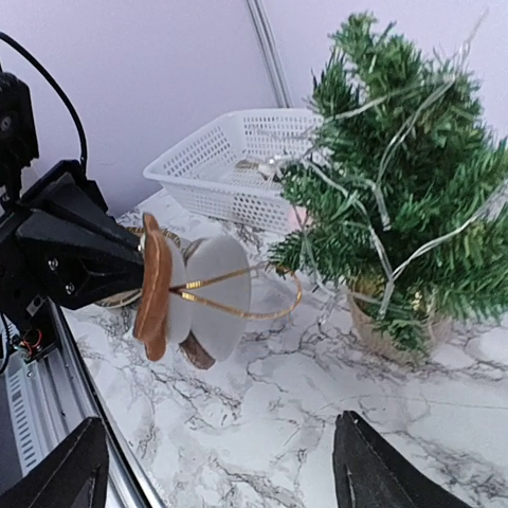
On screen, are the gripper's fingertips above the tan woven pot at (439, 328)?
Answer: no
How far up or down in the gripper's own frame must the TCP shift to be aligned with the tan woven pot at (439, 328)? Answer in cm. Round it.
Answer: 10 down
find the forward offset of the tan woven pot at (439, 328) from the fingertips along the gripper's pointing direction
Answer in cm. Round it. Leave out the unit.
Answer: 16
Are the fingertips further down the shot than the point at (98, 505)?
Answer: no
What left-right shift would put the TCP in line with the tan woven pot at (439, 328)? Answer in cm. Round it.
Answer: 20 right
